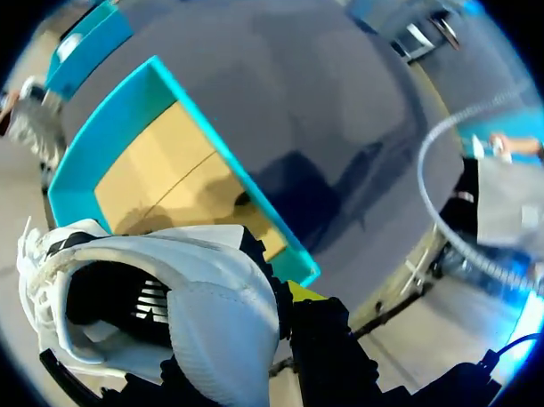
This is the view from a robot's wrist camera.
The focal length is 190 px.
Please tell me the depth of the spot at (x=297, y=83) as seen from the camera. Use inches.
~13.0 in

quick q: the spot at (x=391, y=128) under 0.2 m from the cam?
No

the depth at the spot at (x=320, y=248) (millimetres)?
~342 mm

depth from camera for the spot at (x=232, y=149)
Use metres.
~0.320 m

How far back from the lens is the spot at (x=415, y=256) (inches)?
~48.8 in

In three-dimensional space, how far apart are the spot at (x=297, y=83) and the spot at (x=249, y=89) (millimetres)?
~99 mm

